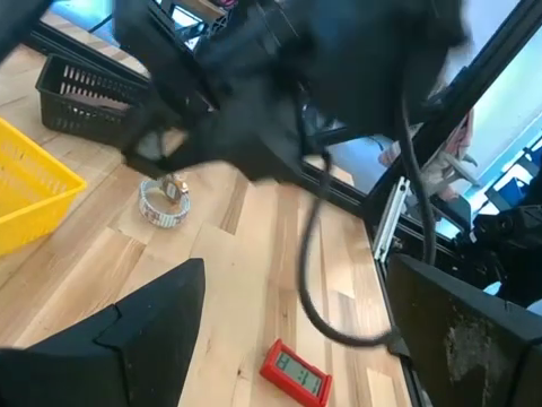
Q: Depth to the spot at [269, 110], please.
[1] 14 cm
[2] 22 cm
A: 2
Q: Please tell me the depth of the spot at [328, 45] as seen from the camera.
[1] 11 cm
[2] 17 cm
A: 2
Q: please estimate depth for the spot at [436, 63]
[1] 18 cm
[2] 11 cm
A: 1
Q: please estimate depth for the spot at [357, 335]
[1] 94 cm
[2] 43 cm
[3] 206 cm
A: 2
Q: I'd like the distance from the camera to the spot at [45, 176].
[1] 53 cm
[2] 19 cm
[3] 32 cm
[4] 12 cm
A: 3
